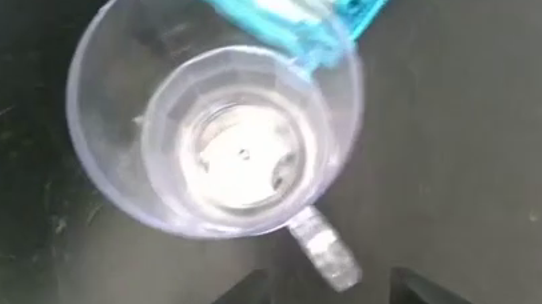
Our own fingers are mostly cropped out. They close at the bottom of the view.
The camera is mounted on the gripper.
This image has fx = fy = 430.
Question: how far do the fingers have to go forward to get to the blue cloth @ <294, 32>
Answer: I'd say 10.4 cm.

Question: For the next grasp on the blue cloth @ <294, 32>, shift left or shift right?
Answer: I'd say left.

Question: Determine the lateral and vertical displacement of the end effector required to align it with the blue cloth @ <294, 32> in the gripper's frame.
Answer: Go 1.0 cm to the left and 6.6 cm up.

